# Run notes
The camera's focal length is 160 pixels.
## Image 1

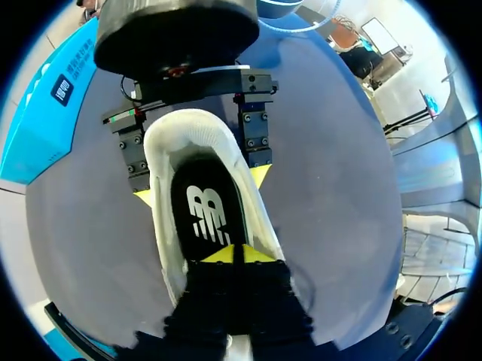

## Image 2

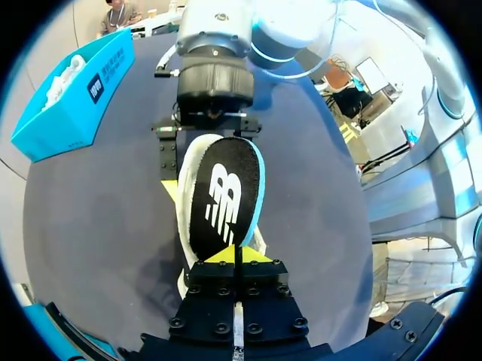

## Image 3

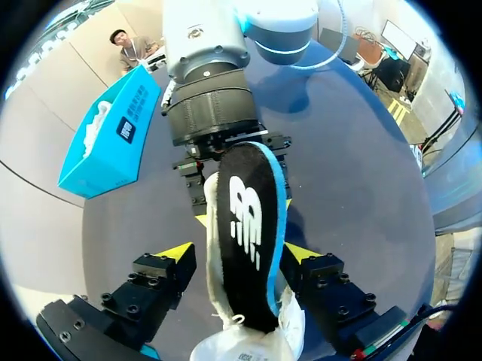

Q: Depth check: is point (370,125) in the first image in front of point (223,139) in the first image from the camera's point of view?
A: no
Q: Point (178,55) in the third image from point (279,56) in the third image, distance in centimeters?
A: 17.3 centimeters
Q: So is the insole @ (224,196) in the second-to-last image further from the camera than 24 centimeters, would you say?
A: no
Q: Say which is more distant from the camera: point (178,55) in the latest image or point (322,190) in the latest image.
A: point (322,190) in the latest image
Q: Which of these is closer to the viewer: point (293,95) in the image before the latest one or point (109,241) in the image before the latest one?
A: point (109,241) in the image before the latest one
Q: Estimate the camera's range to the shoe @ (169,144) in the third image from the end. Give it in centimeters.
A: 7.4 centimeters
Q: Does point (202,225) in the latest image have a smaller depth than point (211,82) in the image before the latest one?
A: no
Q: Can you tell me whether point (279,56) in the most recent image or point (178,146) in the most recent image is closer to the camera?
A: point (279,56) in the most recent image
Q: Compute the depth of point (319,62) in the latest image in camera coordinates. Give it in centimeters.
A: 33.8 centimeters
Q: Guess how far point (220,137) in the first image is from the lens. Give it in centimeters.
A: 7.6 centimeters
